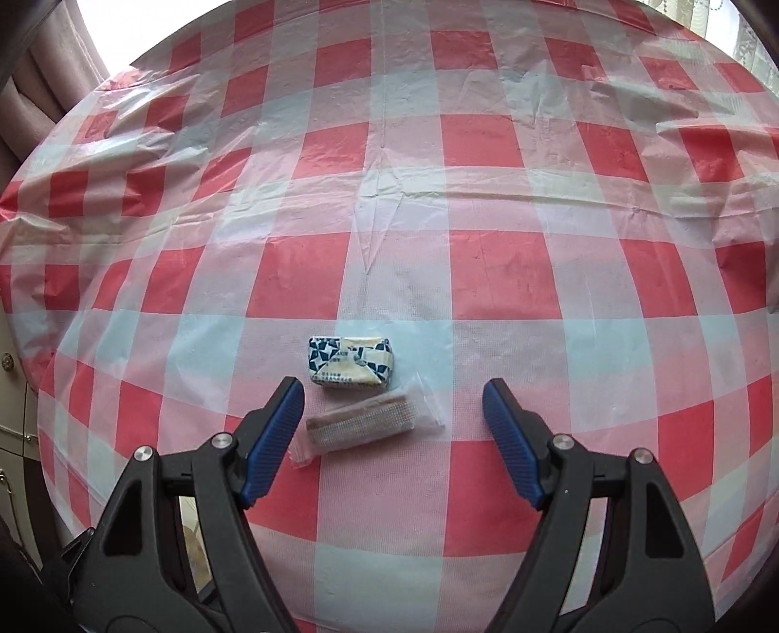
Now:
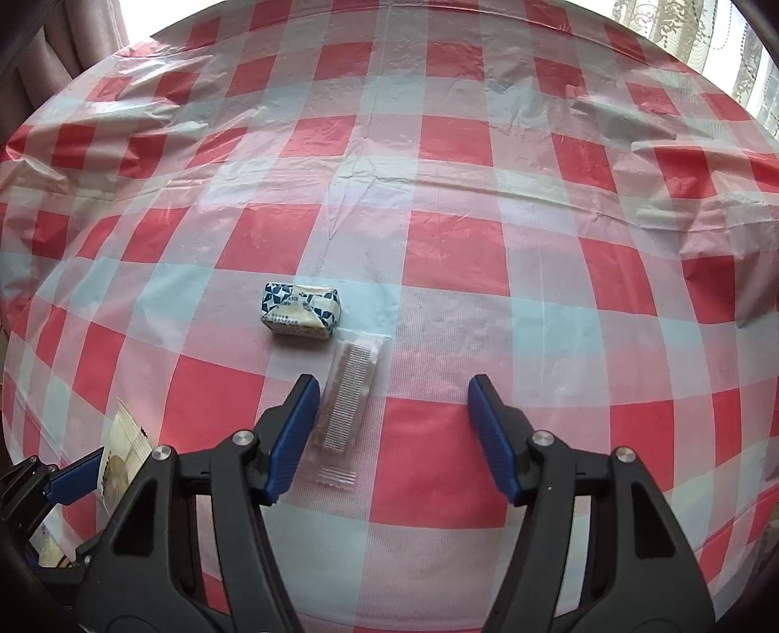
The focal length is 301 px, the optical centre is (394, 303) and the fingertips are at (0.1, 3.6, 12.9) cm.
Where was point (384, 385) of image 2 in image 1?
[447, 429]
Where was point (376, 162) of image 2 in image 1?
[400, 175]
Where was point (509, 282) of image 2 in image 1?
[559, 302]
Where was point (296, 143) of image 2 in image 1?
[308, 161]
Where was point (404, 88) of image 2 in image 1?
[414, 86]
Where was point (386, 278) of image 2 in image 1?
[434, 314]
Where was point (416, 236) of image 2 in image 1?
[458, 260]
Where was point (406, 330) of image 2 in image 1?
[463, 369]
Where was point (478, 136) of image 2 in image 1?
[503, 133]
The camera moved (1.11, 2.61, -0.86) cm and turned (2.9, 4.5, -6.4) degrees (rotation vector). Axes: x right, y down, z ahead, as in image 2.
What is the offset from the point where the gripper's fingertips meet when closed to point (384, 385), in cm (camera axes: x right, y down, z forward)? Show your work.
In image 1: (447, 429)
Lens distortion: too large to triangulate
Estimated depth ≈ 12.4 cm
Right of the camera = (x - centre x) * depth / focal length = (384 - 394) * 12.4 / 301 = -0.4 cm
Down from the camera = (y - centre y) * depth / focal length = (385 - 303) * 12.4 / 301 = 3.4 cm
Offset = (right, down, depth) - fingertips = (-0.4, 3.4, 12.4) - (0.1, 3.6, 12.9) = (-0.5, -0.2, -0.5) cm
Is that point where the fingertips would close? yes
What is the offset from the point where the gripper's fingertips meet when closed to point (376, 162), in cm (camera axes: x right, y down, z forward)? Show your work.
In image 1: (400, 175)
Lens distortion: too large to triangulate
Estimated depth ≈ 19.7 cm
Right of the camera ≈ -1.3 cm
Down from the camera ≈ -10.0 cm
Offset = (right, down, depth) - fingertips = (-1.3, -10.0, 19.7) - (0.1, 3.6, 12.9) = (-1.4, -13.6, 6.8) cm
Is that point where the fingertips would close? no
